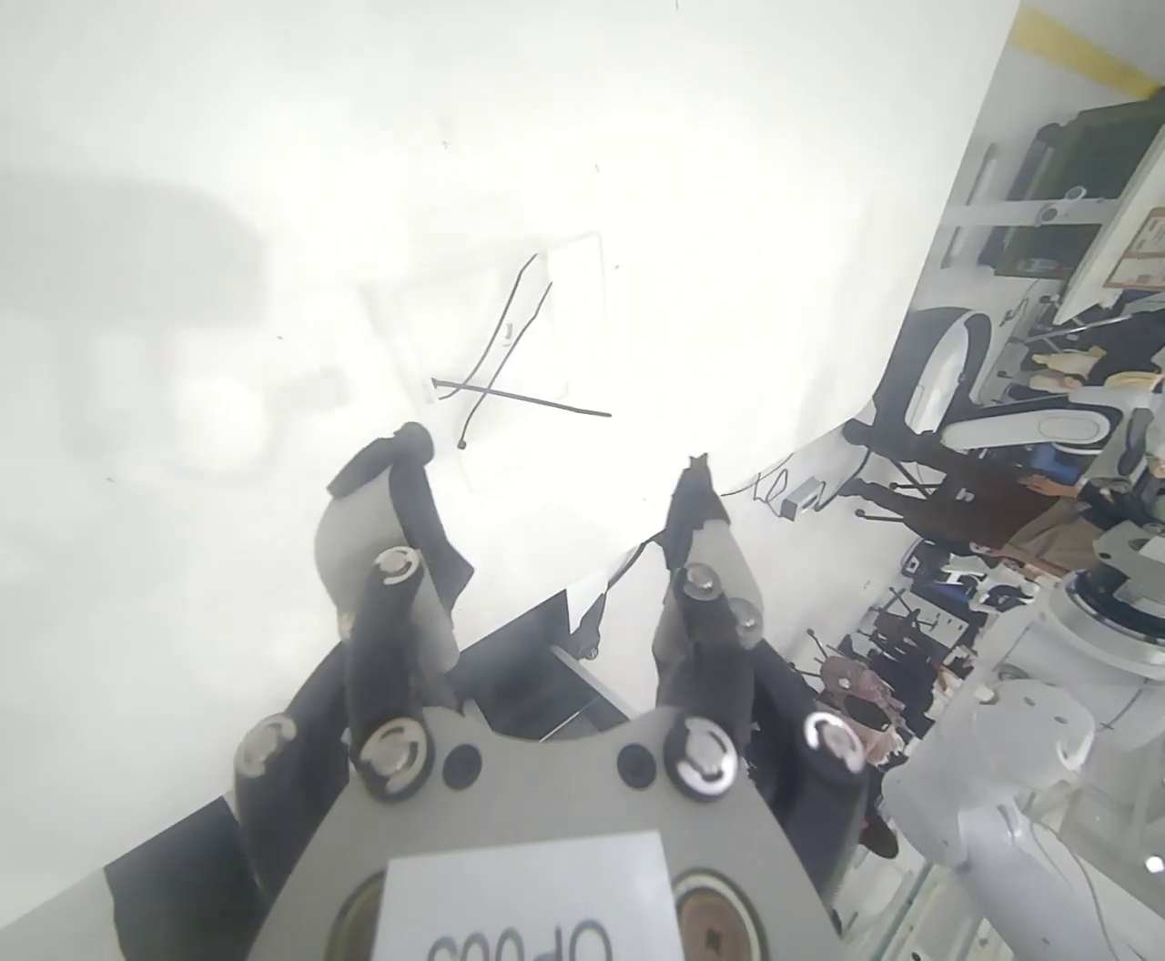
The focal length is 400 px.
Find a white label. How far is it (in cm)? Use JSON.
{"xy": [588, 899], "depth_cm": 4.4}
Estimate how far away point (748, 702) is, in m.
0.069
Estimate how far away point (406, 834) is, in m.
0.051
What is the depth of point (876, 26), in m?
0.266
